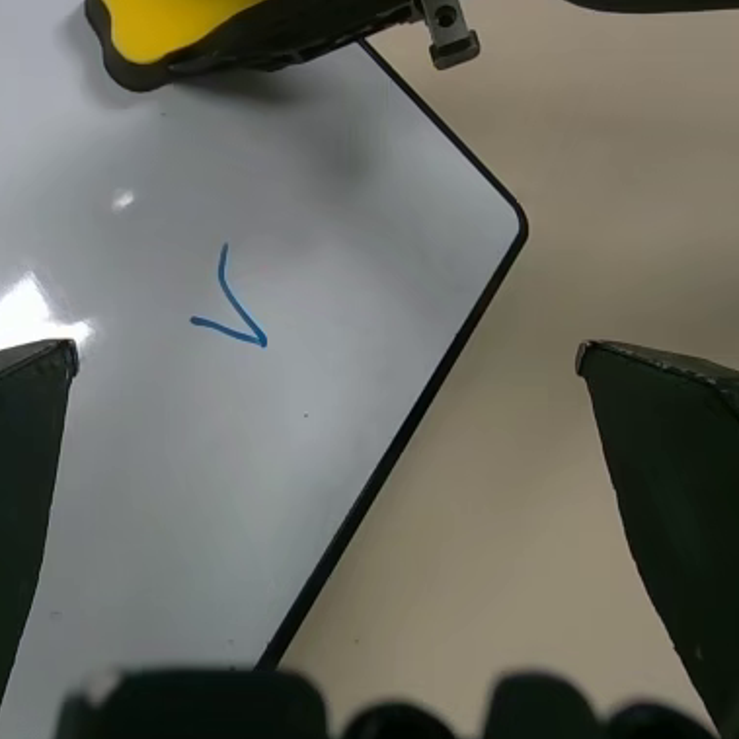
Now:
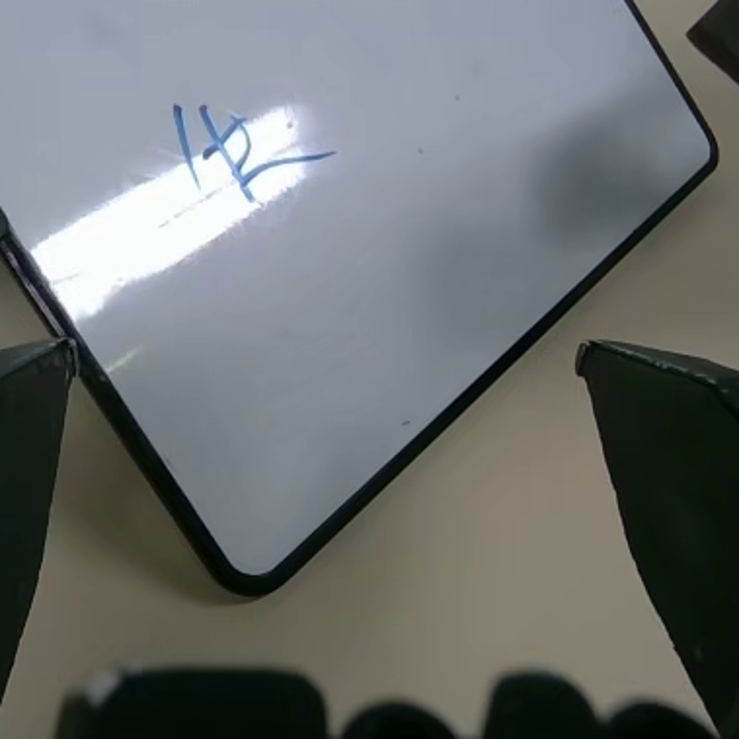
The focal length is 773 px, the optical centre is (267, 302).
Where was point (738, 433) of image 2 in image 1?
on the gripper
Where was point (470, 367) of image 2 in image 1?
[299, 568]
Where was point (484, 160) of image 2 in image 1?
[271, 309]
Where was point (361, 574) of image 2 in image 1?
out of view
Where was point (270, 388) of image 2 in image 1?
[39, 696]
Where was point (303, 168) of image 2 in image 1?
hidden
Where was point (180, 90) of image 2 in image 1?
out of view
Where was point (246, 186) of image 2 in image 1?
out of view
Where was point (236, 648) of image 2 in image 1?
out of view
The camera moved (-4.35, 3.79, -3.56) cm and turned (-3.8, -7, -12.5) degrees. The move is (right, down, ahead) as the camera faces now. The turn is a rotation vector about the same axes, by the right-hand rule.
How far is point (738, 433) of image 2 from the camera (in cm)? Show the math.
Match in image 1: it moves with the camera, so can't triangulate
Depth ≈ 7.2 cm
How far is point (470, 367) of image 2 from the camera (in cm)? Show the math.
Match in image 1: (299, 568)
Lens distortion: small
Without the rotation = (299, 568) rotated by (3.8, 7, 12.5) degrees = (340, 525)
Shift in y = 525 - 367 = 158 px
Pixels from centre = 525 - 302 = 223 px
Depth = (focal length * move down - pixels from centre * move ahead) / shift = (773 * 3.79 - 223 * (-3.56)) / 158 = (2929.67 - (-793.88)) / 158 = 3723.55 / 158 = 23.6 cm
